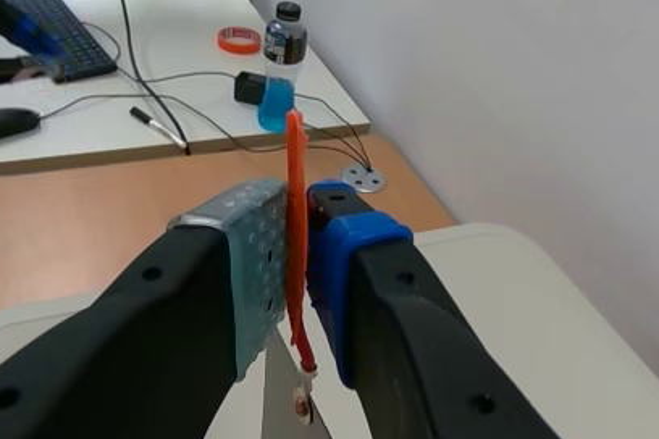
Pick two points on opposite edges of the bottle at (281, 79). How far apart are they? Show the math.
Real span ≈ 22.8 cm
Opposite edges: (275, 132), (290, 2)
Span in pixels = √((290 - 275)² + (132 - 2)²) = 131 px
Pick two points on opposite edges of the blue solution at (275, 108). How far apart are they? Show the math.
Real span ≈ 9.4 cm
Opposite edges: (269, 131), (284, 80)
Span in pixels = √((284 - 269)² + (131 - 80)²) = 53 px
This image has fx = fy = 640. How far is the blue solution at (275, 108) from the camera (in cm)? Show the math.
Depth = focal length · real span / span in pixels = 640 · 9.4 / 53 = 113.5 cm
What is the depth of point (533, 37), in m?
0.803
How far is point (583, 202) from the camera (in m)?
0.769
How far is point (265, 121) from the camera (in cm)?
111.5
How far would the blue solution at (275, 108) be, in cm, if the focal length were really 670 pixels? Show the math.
Depth = focal length · real span / span in pixels = 670 · 9.4 / 53 = 118.8 cm
